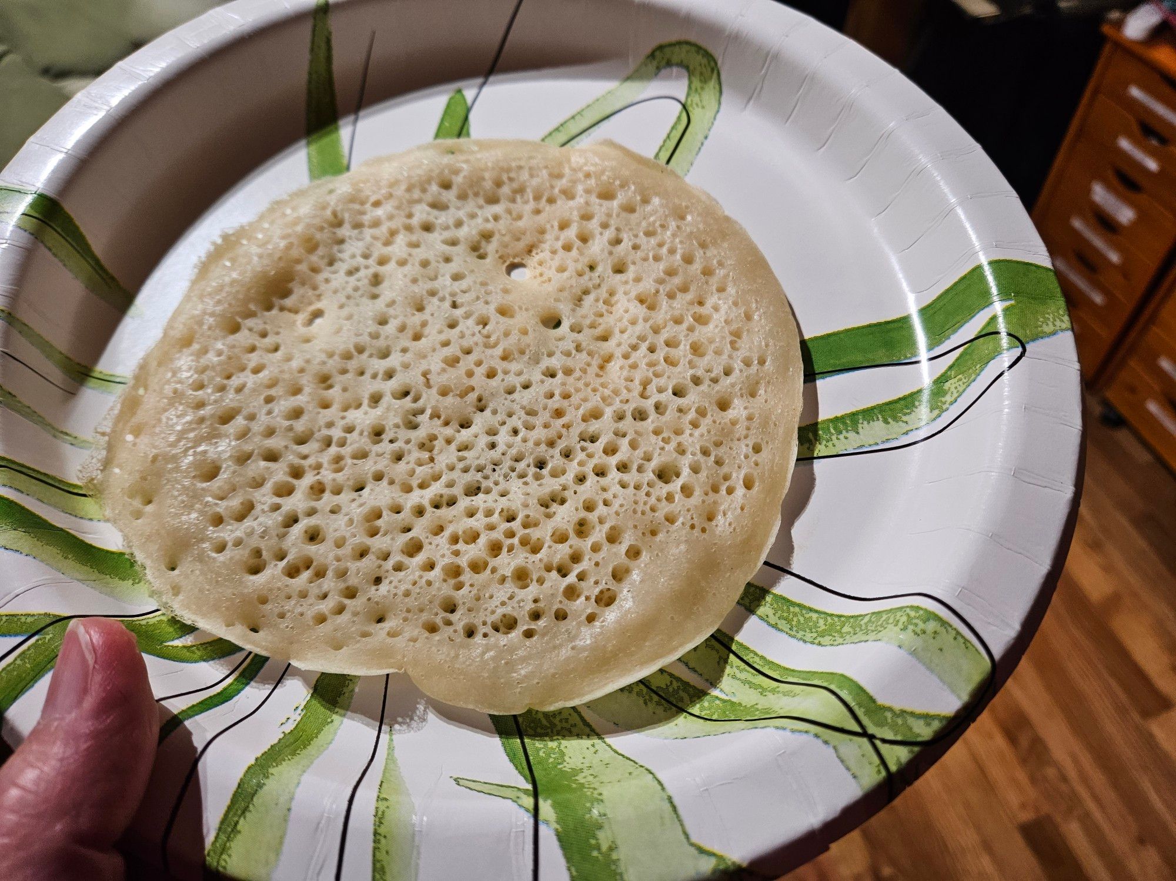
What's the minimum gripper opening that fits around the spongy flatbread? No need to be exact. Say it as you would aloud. One hundred fifty-five millimetres
